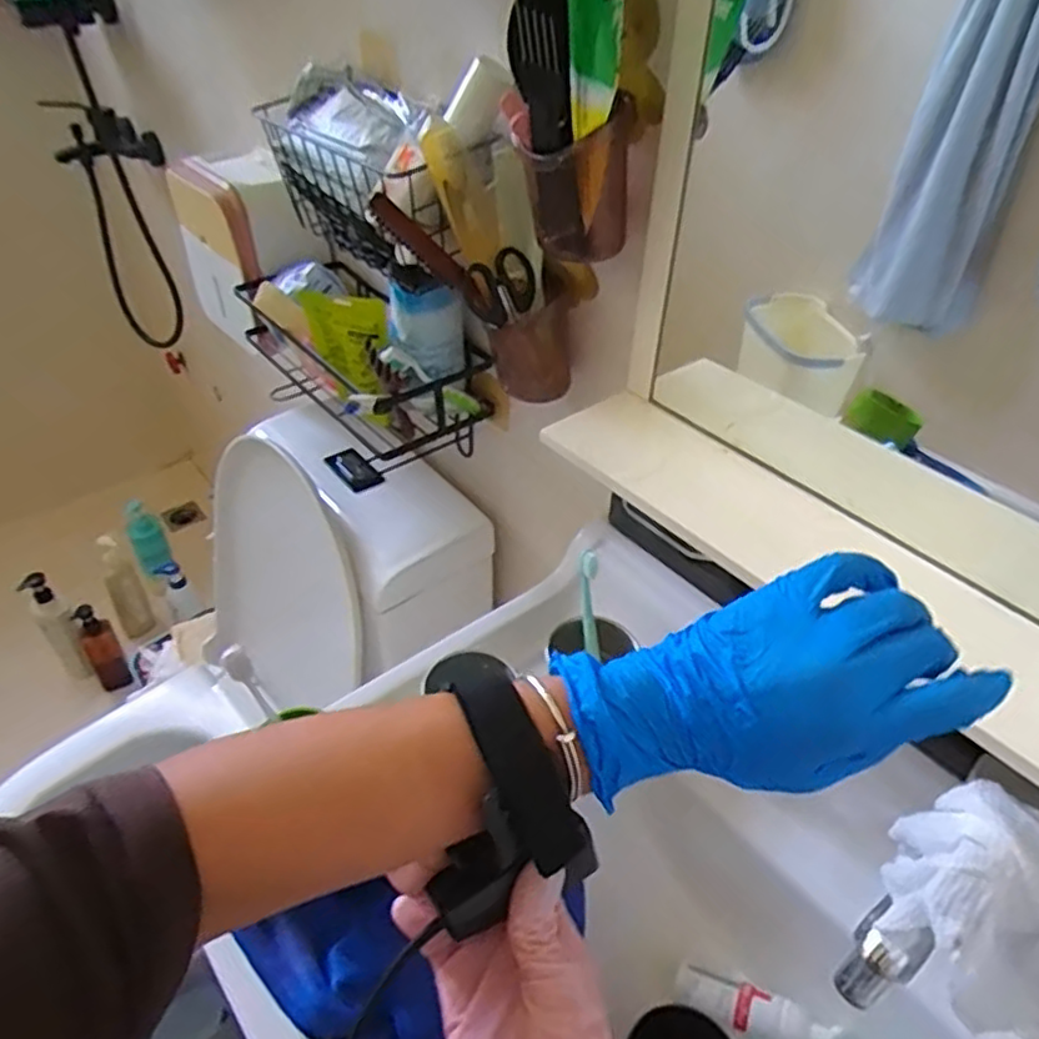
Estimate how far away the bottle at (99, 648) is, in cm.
158.8
